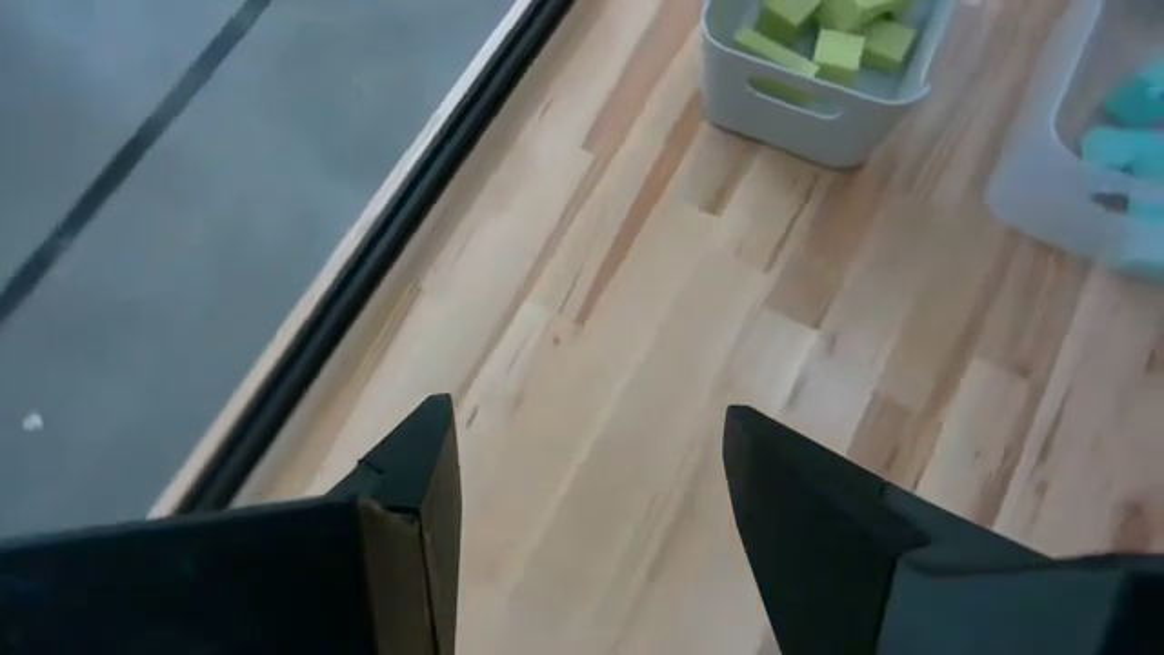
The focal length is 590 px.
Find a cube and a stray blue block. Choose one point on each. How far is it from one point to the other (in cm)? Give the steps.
Cube: pixel (839, 46), depth ≈ 39.4 cm
Stray blue block: pixel (1133, 106), depth ≈ 38.0 cm
Gap across the image ≈ 19.1 cm
Depth gap = 39.4 - 38.0 = 1.4 cm
Distance = √(gap across the image² + depth gap²) = √(19.1² + 1.4²) = 19.2 cm
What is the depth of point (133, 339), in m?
1.388
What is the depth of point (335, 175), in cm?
146.9
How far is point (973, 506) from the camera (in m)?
0.334
